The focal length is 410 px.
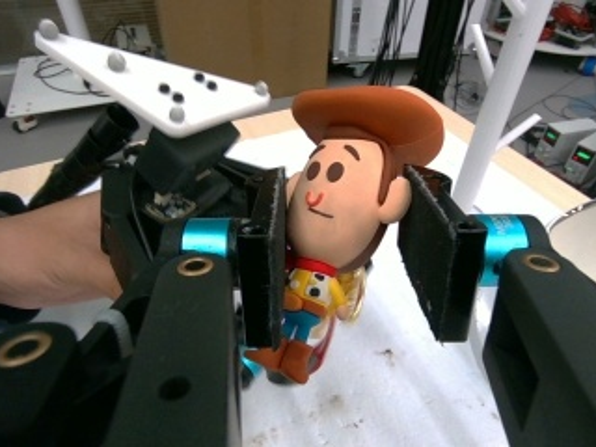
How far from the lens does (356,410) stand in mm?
250

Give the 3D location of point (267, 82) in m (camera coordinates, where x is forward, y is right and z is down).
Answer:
(1.935, -0.145, -0.671)

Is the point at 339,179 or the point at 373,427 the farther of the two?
the point at 373,427

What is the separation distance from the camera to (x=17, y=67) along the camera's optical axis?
6.996 feet

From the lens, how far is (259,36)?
5.843ft

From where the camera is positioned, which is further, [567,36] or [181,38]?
[567,36]

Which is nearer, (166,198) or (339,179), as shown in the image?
(339,179)

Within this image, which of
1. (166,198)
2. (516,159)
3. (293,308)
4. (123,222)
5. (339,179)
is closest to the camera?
(339,179)

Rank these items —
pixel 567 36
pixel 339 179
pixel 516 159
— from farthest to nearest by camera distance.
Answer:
pixel 567 36 > pixel 516 159 > pixel 339 179

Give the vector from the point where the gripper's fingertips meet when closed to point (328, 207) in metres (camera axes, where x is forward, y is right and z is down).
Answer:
(0.007, -0.004, -0.011)

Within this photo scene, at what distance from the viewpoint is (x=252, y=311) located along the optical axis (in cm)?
8.6

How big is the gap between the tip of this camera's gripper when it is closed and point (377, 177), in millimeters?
24

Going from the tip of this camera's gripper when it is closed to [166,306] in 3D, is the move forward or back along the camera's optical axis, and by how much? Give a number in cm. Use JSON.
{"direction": "back", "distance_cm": 5.2}

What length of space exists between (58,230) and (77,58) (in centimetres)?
8.7

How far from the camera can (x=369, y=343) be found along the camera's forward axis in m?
0.284

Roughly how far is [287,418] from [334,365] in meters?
0.046

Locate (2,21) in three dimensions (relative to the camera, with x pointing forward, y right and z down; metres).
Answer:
(2.050, -1.465, -1.005)

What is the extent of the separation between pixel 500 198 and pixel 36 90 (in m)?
2.194

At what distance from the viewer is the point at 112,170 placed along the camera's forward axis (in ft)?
0.606

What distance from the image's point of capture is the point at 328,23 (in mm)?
1836

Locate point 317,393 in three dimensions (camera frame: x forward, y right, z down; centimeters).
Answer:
(25.8, 1.3, 10.9)

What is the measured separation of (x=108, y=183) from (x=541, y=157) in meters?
1.827

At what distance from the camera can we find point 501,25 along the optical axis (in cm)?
255.7

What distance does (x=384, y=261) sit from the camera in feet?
1.122

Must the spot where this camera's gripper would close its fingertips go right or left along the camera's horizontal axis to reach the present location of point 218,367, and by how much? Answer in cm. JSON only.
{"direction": "left", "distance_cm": 2.3}

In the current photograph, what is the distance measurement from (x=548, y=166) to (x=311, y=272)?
181.8 cm

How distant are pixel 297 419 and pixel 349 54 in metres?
2.068
